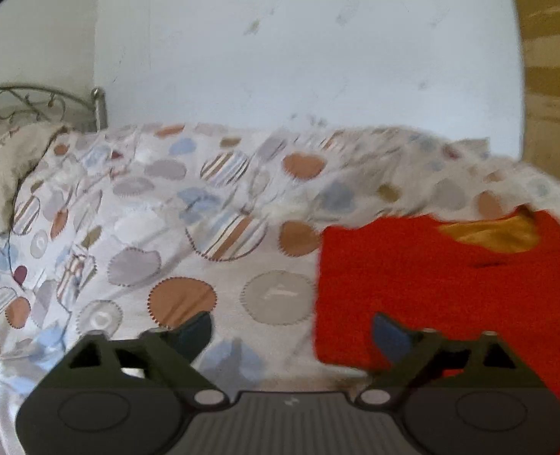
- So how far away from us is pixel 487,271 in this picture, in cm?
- Roughly 21.6 centimeters
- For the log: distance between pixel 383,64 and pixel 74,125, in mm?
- Roughly 1548 millimeters
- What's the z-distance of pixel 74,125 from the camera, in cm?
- Roughly 112.9 centimeters
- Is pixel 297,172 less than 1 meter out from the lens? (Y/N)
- Y
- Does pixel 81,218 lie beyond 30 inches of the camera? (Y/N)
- N
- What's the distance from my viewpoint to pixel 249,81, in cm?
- Roughly 119.7 centimeters
